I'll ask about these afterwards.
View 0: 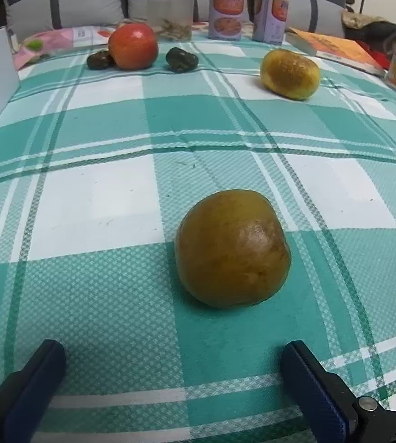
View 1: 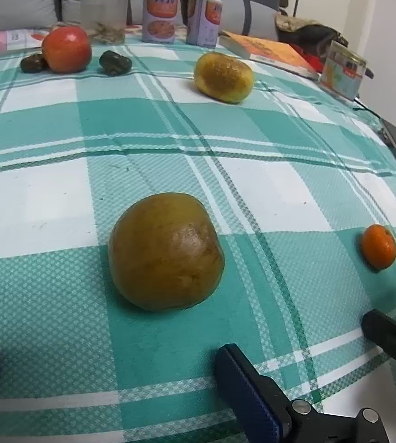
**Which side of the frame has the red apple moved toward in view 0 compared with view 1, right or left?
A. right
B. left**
A.

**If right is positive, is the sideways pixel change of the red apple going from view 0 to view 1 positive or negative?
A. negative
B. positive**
A.

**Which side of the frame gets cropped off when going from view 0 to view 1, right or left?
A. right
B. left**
B.

